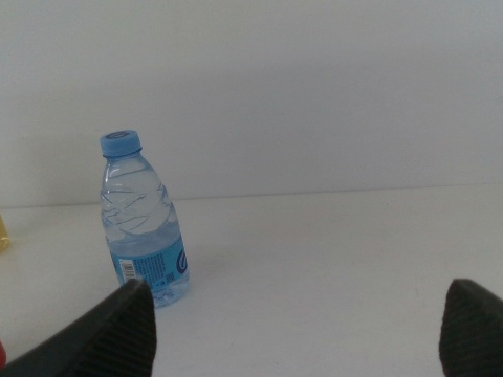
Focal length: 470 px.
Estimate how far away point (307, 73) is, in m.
0.584
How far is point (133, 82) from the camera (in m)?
0.612
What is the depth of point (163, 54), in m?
0.592
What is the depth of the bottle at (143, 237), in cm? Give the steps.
True span ≈ 16.3 cm
Edge pixels: (119, 131), (160, 306)
Apparent span = √((160 − 119)² + (306 − 131)²) = 180 px
Depth = focal length × true span ÷ apparent span = 470 × 16.3 ÷ 180 = 42.6 cm
